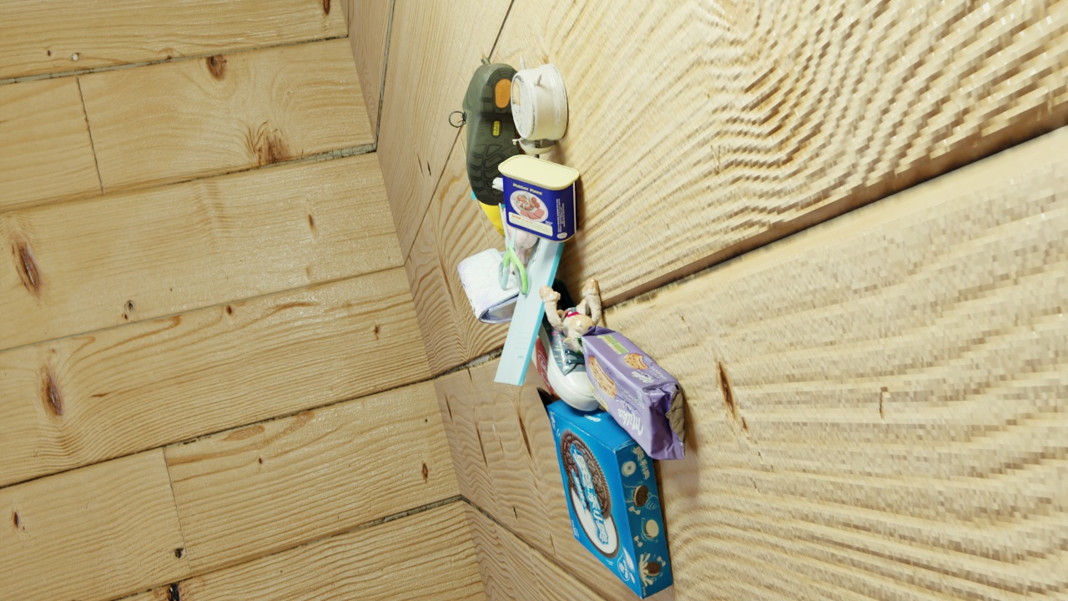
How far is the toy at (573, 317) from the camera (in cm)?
106.2
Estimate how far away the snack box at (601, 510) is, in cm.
109.5
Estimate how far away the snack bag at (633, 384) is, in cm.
95.0
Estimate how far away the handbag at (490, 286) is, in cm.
135.3
